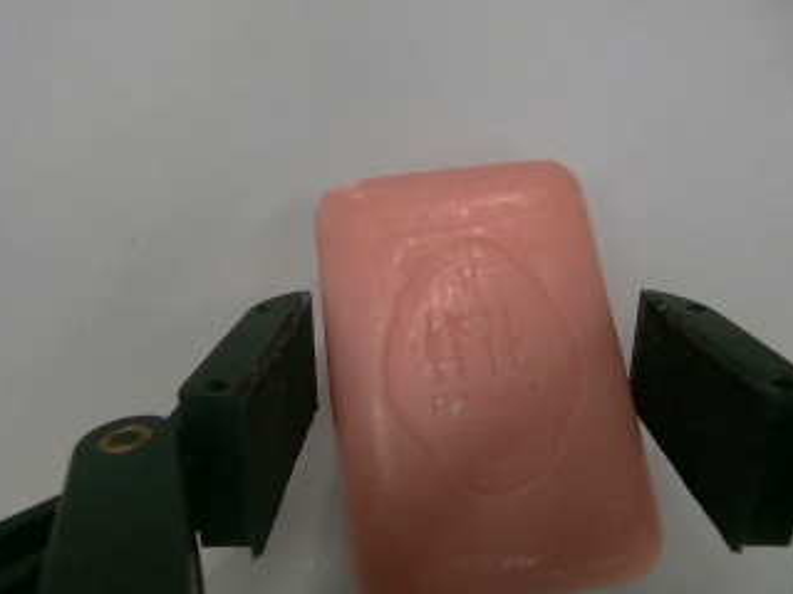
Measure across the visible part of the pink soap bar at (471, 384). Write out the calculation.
Real size ~ 4.5 cm
Edge pixels: (332, 402), (622, 365)
Size in the image = sqrt((622 - 332)**2 + (402 - 365)**2) = 292 px
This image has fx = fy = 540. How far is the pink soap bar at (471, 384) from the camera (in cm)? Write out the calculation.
Depth = focal length * real size / size in the image = 540 * 4.5 / 292 = 8.3 cm
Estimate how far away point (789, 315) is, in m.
0.122
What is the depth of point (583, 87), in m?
0.138
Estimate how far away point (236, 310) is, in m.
0.121
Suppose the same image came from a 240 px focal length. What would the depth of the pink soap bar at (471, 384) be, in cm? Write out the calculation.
Depth = focal length * real size / size in the image = 240 * 4.5 / 292 = 3.7 cm
